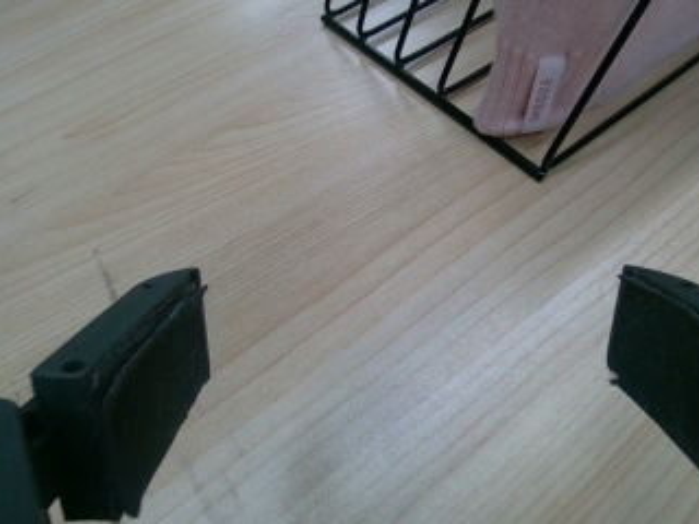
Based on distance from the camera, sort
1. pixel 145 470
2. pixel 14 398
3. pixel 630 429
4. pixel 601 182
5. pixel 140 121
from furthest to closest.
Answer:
1. pixel 140 121
2. pixel 601 182
3. pixel 14 398
4. pixel 630 429
5. pixel 145 470

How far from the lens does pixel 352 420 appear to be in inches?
6.04

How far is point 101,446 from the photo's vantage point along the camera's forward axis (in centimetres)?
6.2

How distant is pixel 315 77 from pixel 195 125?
66 millimetres

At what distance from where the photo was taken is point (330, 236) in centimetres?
19.2

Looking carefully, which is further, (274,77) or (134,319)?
(274,77)

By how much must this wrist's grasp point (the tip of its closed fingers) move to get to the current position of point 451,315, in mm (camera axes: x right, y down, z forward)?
(25, 12, 56)

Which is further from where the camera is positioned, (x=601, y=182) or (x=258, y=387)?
(x=601, y=182)

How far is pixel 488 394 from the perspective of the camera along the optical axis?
153 mm

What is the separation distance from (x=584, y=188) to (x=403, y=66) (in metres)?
0.108

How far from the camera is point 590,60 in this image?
6.71 inches

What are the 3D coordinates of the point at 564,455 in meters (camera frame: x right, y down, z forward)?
(0.065, 0.059, 0.142)

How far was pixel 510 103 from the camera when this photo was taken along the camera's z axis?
18.8 centimetres

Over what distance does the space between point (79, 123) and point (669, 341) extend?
0.270 m

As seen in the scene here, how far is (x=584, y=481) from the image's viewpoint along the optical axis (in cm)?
13.7

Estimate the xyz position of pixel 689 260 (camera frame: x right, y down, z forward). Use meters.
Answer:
(0.124, 0.000, 0.170)

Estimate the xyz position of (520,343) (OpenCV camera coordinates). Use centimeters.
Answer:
(5.8, 2.8, 16.1)

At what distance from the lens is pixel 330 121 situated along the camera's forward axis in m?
0.227

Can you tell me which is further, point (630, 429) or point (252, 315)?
point (252, 315)

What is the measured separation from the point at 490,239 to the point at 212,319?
11.0 cm

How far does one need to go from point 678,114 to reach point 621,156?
38 millimetres

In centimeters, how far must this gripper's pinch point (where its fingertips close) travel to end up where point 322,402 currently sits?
6.3

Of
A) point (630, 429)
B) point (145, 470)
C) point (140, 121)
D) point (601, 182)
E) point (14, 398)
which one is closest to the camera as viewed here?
point (145, 470)

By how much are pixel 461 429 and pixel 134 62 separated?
25.9 centimetres

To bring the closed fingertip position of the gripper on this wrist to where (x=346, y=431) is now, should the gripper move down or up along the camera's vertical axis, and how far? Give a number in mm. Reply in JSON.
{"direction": "down", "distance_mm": 47}

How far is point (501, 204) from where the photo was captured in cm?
19.2

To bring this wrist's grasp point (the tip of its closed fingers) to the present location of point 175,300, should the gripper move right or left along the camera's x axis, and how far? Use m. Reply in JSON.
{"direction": "left", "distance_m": 0.042}
